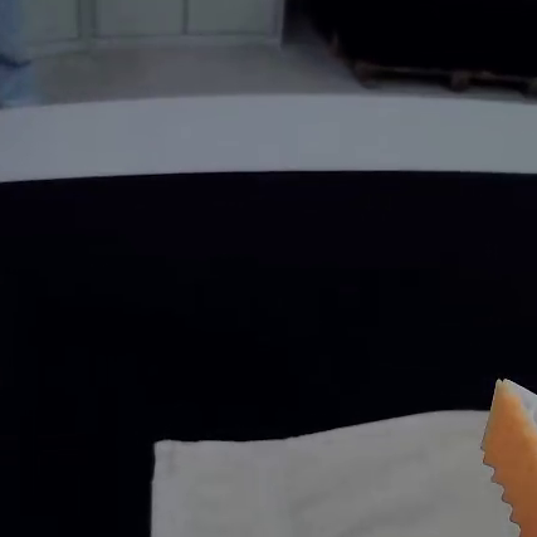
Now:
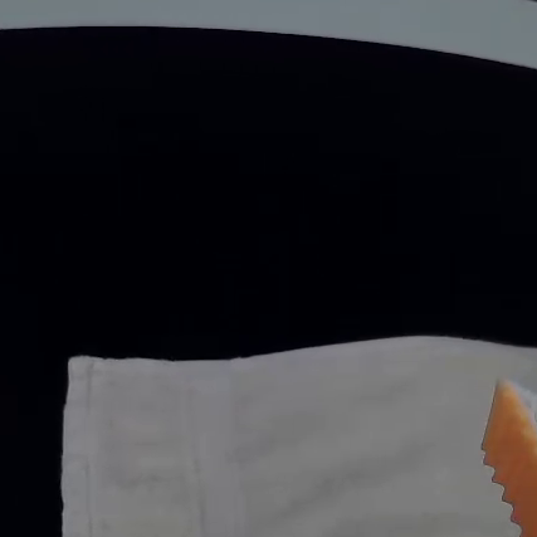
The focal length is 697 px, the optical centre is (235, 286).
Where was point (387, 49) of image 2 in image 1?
[412, 172]
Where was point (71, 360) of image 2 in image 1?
[155, 444]
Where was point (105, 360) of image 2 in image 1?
[184, 443]
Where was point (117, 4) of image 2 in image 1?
[173, 148]
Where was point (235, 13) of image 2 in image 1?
[278, 150]
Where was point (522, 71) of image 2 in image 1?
[534, 174]
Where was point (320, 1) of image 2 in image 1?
[352, 132]
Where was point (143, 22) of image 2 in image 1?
[198, 164]
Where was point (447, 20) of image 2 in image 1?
[467, 136]
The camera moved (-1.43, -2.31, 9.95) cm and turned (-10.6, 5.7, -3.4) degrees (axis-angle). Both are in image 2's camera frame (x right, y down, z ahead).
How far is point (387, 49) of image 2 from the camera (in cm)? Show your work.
In image 1: (412, 172)
Lens distortion: too large to triangulate
Estimated depth ≈ 66.3 cm
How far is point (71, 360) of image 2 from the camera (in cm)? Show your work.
In image 1: (155, 444)
Lens distortion: too large to triangulate
Estimated depth ≈ 36.4 cm
